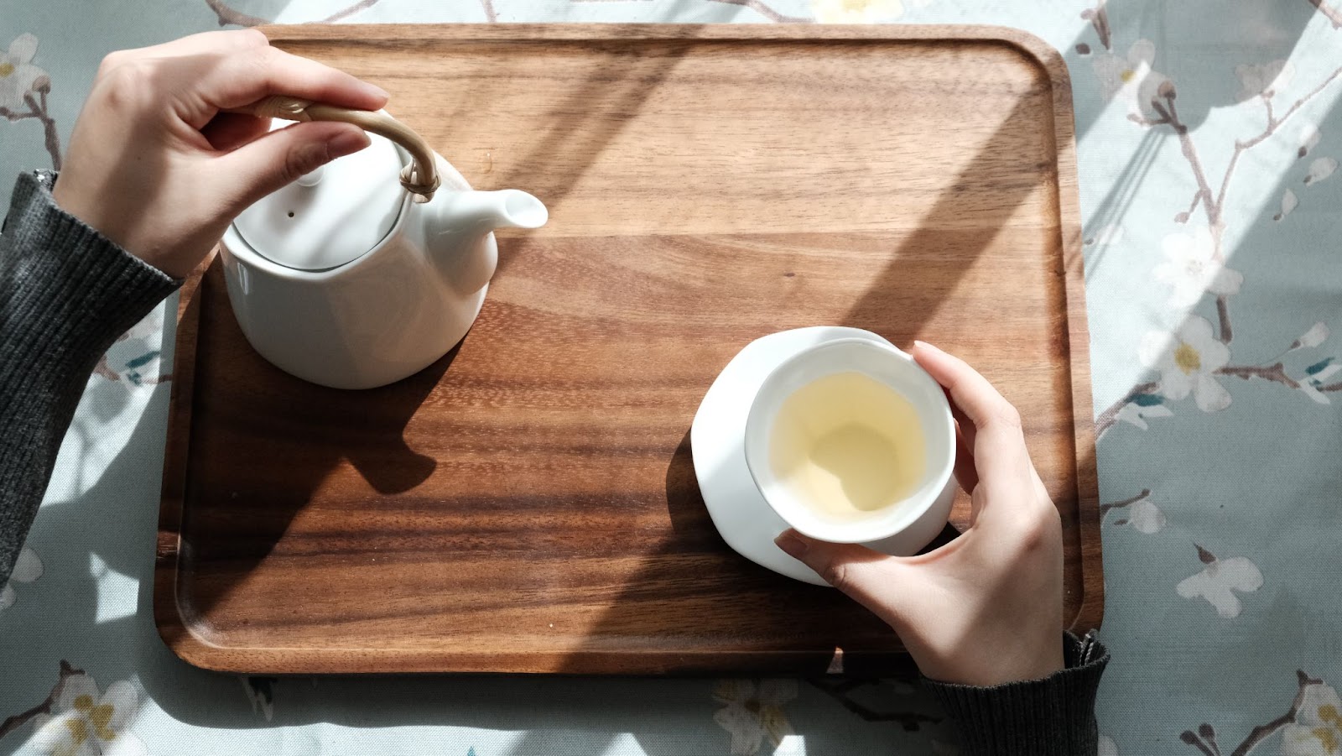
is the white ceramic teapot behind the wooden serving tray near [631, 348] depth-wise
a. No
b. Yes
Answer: a.
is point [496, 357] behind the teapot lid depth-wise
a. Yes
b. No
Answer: a.
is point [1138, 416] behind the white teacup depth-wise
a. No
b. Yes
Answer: b.
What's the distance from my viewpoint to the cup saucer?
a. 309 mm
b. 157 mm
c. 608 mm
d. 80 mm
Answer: c.
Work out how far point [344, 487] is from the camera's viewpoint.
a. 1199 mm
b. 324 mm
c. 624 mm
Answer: c.
